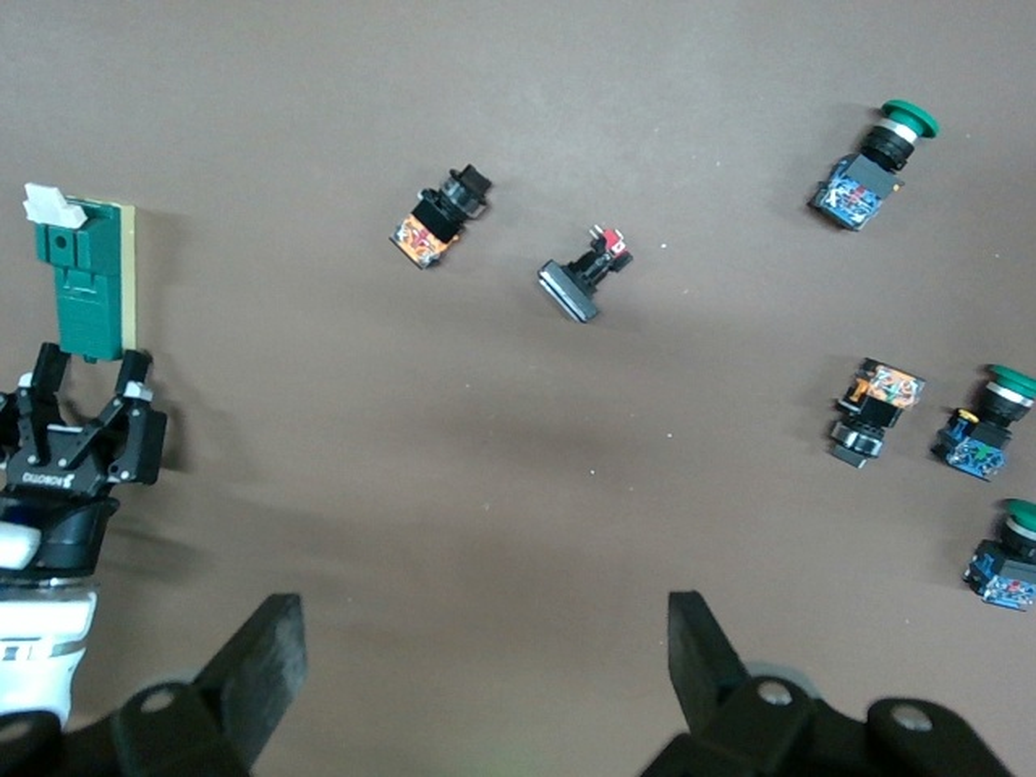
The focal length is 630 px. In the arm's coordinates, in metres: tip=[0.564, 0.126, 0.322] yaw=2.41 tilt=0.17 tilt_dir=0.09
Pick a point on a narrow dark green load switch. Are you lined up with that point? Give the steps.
Narrow dark green load switch: at (84, 235)
Spot straight below the gripper: (552, 365)
Gap right in the image ≈ -0.333 m
Gap up in the image ≈ 0.104 m
Image right, in the arm's axes = (cos(yaw), sin(yaw)) = (cos(2.41), sin(2.41)) = (-0.744, 0.668)
Image up, in the arm's axes = (-sin(yaw), cos(yaw)) = (-0.668, -0.744)
Move = gap right × image right + gap up × image up = -0.333 × (-0.744, 0.668) + 0.104 × (-0.668, -0.744) = (0.178, -0.300) m
New position = tip + move = (0.564, 0.126) + (0.178, -0.300) = (0.742, -0.174) m
Distance to move = √(0.178² + (-0.300)²) = 0.349 m
Lined up (within 0.02 m)? 0.349 ≥ 0.02, so no
